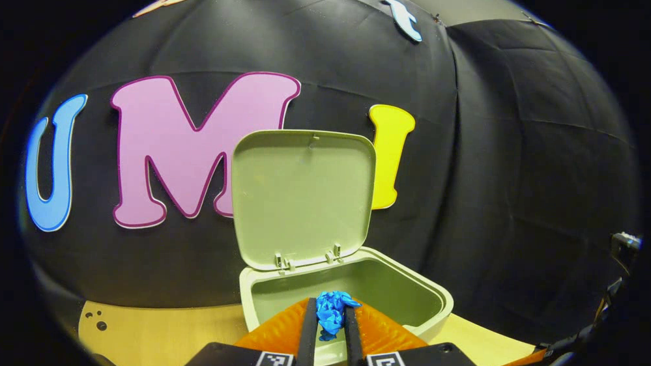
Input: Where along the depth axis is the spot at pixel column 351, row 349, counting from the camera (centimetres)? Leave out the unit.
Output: 6.2
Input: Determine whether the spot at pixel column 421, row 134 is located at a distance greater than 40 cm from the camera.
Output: Yes.
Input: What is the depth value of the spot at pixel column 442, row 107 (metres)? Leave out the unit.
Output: 0.590
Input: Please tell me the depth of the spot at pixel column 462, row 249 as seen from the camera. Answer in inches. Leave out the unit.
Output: 23.5
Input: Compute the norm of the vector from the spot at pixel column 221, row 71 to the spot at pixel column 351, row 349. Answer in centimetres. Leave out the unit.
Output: 43.4
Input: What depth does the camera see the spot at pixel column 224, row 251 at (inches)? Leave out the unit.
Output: 14.1
